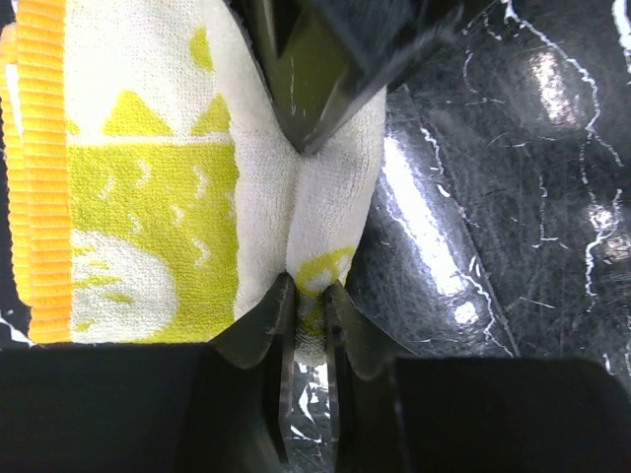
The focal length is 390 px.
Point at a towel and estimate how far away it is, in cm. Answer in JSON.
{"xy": [163, 196], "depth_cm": 14.2}
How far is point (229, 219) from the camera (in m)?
0.14
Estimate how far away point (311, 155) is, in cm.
12.6
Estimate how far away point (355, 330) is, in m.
0.09
